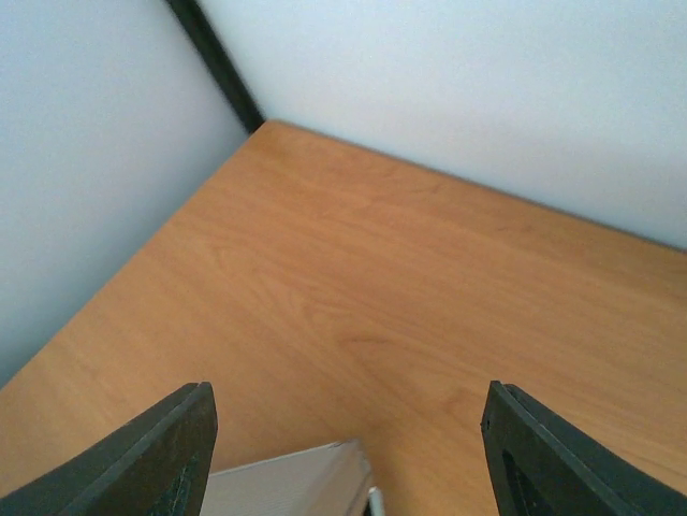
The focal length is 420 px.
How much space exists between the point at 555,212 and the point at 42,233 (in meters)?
0.56

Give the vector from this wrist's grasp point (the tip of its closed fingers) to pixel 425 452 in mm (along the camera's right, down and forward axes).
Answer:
(60, 111, 216)

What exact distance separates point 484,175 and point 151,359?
1.270 feet

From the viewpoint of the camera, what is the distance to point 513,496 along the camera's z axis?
7.9 centimetres

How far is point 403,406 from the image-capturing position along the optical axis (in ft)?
1.09

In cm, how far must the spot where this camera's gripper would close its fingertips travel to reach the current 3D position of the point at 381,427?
25.6

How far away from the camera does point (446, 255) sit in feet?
1.30

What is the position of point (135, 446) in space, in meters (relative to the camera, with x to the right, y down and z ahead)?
(-0.032, 0.029, 0.064)

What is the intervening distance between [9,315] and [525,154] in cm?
59.9

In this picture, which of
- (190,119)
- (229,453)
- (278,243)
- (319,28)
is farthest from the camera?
(190,119)

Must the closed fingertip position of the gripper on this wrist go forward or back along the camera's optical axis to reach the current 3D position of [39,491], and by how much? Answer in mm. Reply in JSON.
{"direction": "back", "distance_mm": 43}

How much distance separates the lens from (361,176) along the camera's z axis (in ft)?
1.59

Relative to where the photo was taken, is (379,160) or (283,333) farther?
(379,160)

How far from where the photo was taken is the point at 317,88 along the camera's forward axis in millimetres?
479

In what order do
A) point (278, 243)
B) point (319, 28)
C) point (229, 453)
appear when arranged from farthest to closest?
1. point (278, 243)
2. point (319, 28)
3. point (229, 453)

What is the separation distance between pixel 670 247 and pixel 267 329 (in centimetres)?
35.6

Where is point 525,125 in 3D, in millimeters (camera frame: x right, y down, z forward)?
(146, -107, 337)

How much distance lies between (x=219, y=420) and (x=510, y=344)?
0.26 meters

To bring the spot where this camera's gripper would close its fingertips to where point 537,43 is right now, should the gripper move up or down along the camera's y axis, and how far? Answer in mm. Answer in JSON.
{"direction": "up", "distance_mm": 176}

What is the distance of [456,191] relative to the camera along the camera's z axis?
0.43 meters

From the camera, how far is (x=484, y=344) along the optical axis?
13.41 inches

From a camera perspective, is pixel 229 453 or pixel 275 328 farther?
pixel 275 328

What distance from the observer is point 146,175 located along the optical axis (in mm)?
563

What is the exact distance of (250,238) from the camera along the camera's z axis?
48.5cm

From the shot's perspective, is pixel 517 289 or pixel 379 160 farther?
pixel 379 160

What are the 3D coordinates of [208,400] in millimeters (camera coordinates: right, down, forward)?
(-30, 31, 92)

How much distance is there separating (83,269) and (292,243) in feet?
0.98
